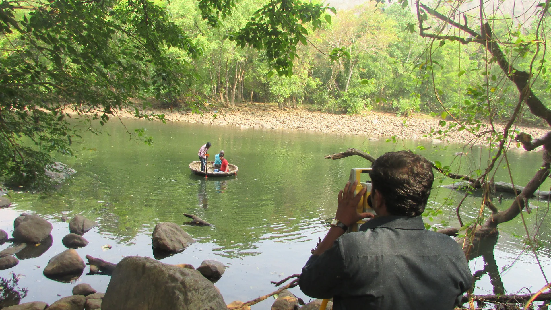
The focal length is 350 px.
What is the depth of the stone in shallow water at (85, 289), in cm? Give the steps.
Endpoints: (72, 289), (96, 291)
True span: about 34.4 cm
Span in pixels = sqrt((96 - 72)^2 + (291 - 289)^2) = 24 px
Depth = focal length * true span / span in pixels = 350 * 34.4 / 24 = 501.7 cm
